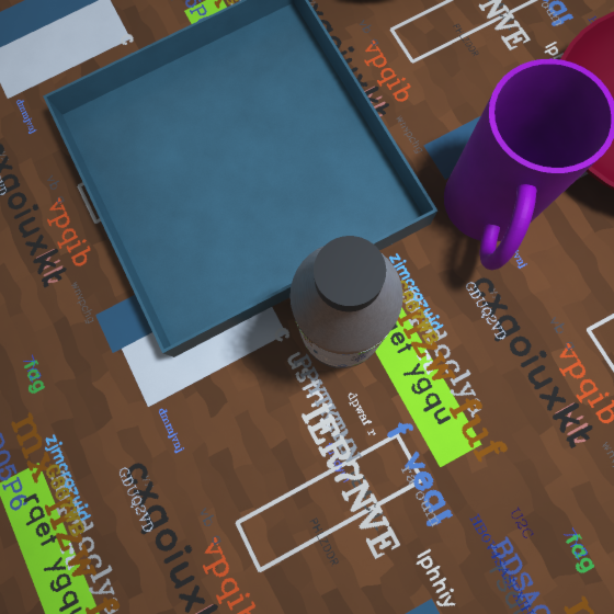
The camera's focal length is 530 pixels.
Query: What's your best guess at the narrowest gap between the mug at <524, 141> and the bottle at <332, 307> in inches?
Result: 2.5in
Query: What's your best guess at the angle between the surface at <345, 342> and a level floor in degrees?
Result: 64 degrees
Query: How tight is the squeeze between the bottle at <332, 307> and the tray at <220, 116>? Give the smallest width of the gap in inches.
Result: 0.3in
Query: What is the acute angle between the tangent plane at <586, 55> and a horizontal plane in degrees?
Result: 51 degrees
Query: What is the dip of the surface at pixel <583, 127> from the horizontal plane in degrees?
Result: 90 degrees
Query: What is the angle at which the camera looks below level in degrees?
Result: 79 degrees
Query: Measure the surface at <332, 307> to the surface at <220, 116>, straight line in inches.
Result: 9.4in
